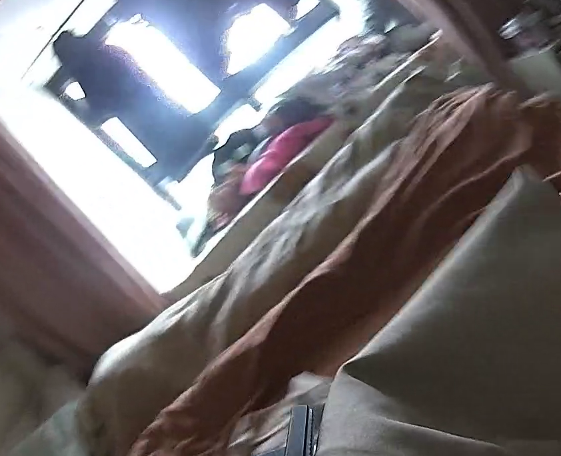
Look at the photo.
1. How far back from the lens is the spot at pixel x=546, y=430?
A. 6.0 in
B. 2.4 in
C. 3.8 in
C. 3.8 in
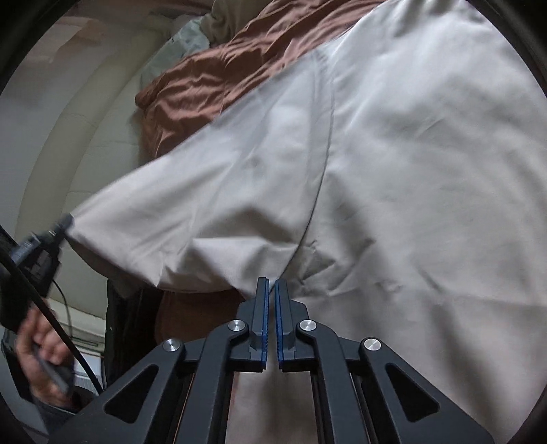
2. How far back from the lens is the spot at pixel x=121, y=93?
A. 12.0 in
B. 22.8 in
B. 22.8 in
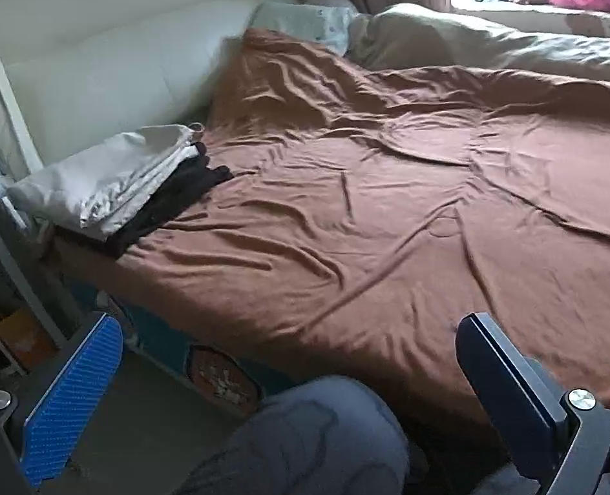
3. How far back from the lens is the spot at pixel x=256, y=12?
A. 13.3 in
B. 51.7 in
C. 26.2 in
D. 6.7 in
B. 51.7 in
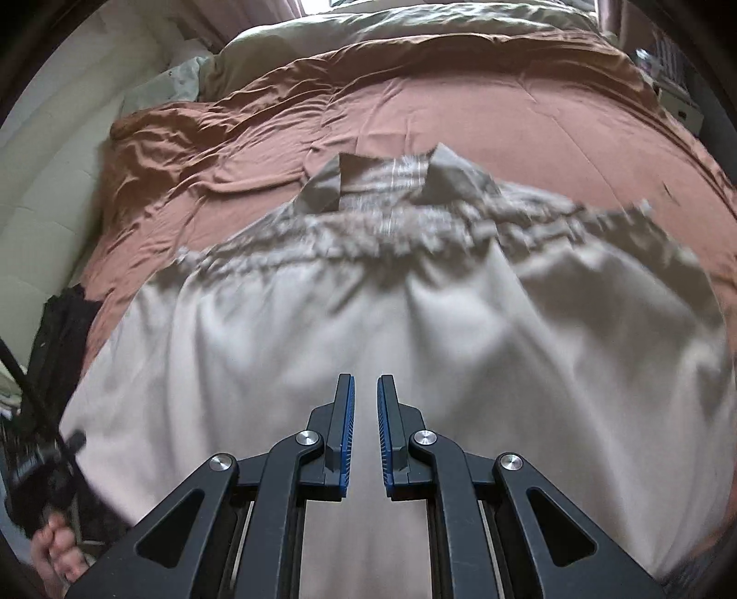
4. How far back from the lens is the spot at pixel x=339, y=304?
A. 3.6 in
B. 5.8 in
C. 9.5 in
C. 9.5 in
